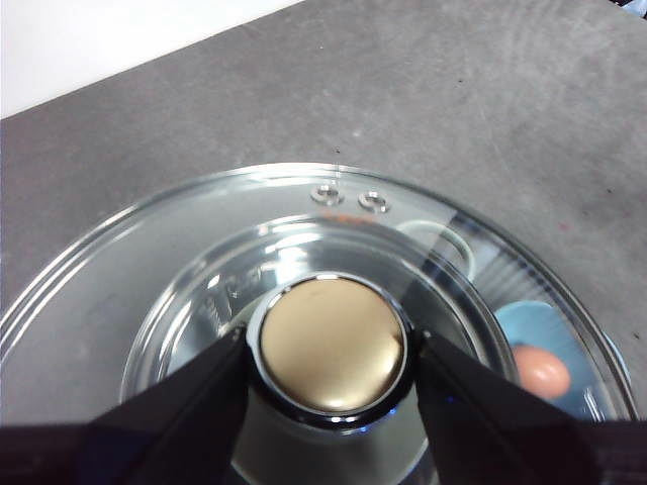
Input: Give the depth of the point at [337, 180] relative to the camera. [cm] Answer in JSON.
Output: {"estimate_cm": 22.5}
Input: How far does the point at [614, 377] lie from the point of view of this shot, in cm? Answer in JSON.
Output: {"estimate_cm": 17.2}
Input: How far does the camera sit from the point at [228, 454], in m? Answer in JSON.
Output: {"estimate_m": 0.104}
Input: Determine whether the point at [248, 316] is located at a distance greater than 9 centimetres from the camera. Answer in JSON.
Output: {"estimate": true}
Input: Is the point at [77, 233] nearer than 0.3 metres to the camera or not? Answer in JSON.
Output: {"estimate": false}
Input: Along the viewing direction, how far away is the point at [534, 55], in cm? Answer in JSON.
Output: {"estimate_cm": 69.6}
